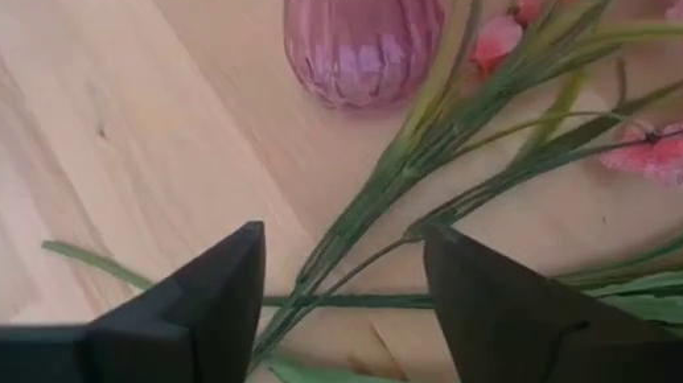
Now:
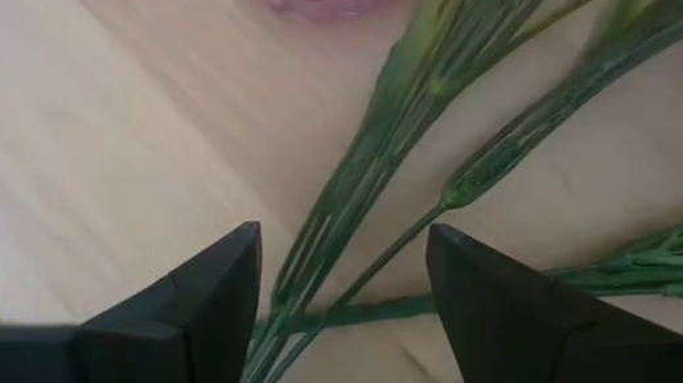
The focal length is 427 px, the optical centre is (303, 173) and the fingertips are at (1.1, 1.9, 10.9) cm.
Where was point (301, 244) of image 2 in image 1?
[319, 249]
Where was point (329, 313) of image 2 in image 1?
[325, 295]
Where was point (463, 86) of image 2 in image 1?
[425, 173]
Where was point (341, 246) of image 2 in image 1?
[341, 254]
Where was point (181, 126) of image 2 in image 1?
[256, 164]
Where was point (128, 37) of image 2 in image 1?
[233, 107]
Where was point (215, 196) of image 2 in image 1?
[271, 211]
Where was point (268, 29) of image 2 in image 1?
[319, 117]
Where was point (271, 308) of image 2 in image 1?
[295, 285]
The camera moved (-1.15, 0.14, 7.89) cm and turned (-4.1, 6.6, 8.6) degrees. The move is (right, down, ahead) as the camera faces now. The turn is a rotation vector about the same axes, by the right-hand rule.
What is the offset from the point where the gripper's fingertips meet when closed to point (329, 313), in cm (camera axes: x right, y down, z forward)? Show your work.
In image 1: (325, 295)
Lens distortion: small
Without the rotation = (325, 295) rotated by (4.1, -6.6, -8.6) degrees = (291, 262)
Disparity in y = 262 − 313 = -51 px
Pixels from centre = 262 − 173 = 89 px
Depth = (focal length × move down − pixels from centre × move ahead) ÷ disparity = (427 × 0.14 − 89 × 7.89) ÷ (-51) = (59.78 − 702.21) ÷ (-51) = -642.43 ÷ (-51) = 12.6 cm
Right of the camera = (x − centre x) × depth ÷ focal length = (329 − 303) × 12.6 ÷ 427 = 0.8 cm
Down from the camera = (y − centre y) × depth ÷ focal length = (313 − 173) × 12.6 ÷ 427 = 4.1 cm
Offset = (right, down, depth) − fingertips = (0.8, 4.1, 12.6) − (1.1, 1.9, 10.9) = (-0.3, 2.2, 1.7) cm
Between the fingers? no
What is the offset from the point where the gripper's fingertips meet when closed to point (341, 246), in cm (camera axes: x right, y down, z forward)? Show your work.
In image 1: (341, 254)
Lens distortion: small
Without the rotation = (341, 254) rotated by (4.1, -6.6, -8.6) degrees = (301, 220)
Disparity in x = 301 − 341 = -40 px
Pixels from centre = 301 − 303 = -2 px
Depth = (focal length × move right − pixels from centre × move ahead) ÷ disparity = (427 × (-1.15) − (-2) × 7.89) ÷ (-40) = (-491.05 − (-15.78)) ÷ (-40) = -475.27 ÷ (-40) = 11.9 cm
Right of the camera = (x − centre x) × depth ÷ focal length = (341 − 303) × 11.9 ÷ 427 = 1.1 cm
Down from the camera = (y − centre y) × depth ÷ focal length = (246 − 173) × 11.9 ÷ 427 = 2.0 cm
Offset = (right, down, depth) − fingertips = (1.1, 2.0, 11.9) − (1.1, 1.9, 10.9) = (0.0, 0.1, 1.0) cm
Between the fingers? maybe
